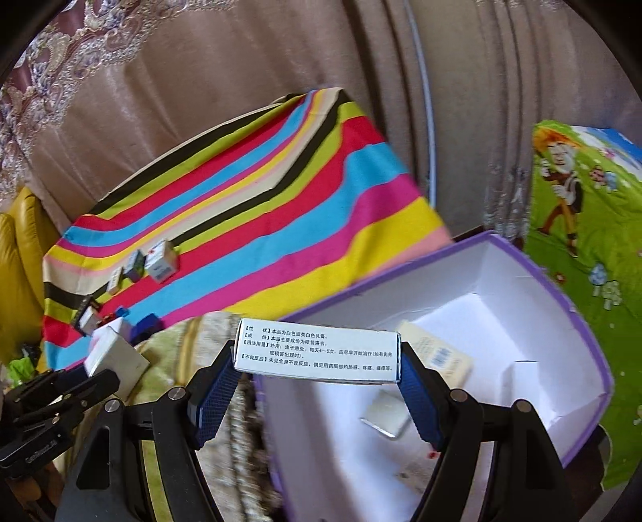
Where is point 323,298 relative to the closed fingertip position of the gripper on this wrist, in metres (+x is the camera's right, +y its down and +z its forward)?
(0.005, -0.016, 0.109)

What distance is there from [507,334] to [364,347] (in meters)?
0.284

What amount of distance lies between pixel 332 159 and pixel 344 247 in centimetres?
16.7

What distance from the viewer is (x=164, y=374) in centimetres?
15.8

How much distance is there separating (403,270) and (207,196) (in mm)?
505

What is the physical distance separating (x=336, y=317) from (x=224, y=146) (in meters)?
0.599

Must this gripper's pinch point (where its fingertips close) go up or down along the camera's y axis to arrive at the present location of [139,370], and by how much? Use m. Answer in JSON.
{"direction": "down", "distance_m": 0.039}

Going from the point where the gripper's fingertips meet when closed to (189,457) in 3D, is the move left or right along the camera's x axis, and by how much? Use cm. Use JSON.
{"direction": "left", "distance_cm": 3.5}

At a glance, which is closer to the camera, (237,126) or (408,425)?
(408,425)

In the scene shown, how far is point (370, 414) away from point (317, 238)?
0.217 m

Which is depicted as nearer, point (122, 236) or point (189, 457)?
point (189, 457)

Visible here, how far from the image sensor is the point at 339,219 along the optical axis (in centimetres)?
30.9

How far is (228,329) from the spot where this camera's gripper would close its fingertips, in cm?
11.9

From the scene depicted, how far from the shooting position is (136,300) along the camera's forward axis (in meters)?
0.345

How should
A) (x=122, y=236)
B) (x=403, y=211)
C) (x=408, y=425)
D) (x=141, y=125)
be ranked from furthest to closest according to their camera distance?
(x=122, y=236)
(x=141, y=125)
(x=403, y=211)
(x=408, y=425)

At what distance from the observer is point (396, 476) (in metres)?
0.169

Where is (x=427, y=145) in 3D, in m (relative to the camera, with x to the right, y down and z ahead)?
(0.315, -0.376, 0.582)

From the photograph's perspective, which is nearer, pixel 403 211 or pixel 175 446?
pixel 175 446

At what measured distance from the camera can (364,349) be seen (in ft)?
0.338

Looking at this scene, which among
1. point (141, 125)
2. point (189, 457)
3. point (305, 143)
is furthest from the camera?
point (141, 125)

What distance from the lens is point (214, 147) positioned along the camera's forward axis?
588 mm

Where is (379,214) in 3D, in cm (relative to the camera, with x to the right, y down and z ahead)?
(7.1, -7.2, 26.9)

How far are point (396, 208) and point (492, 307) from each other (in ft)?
0.640

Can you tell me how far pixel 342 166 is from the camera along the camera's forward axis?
32.6 centimetres

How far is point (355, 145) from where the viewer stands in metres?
0.309

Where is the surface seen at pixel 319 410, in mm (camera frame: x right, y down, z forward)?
(4, 158, 263)

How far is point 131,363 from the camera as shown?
0.145 metres
